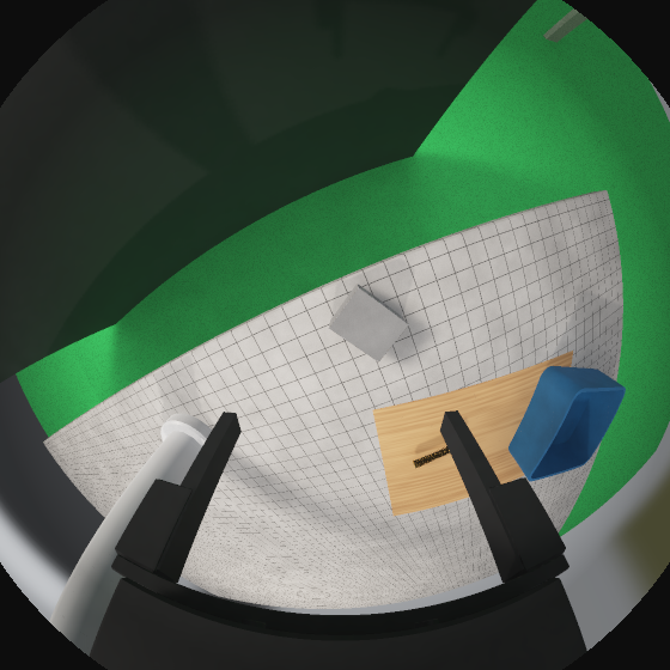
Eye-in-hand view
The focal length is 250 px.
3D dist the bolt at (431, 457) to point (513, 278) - 21.8 centimetres
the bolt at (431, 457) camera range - 25.7 centimetres
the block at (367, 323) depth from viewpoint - 19.7 centimetres
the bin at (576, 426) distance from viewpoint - 25.8 centimetres
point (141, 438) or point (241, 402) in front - point (241, 402)
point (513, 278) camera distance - 20.4 centimetres
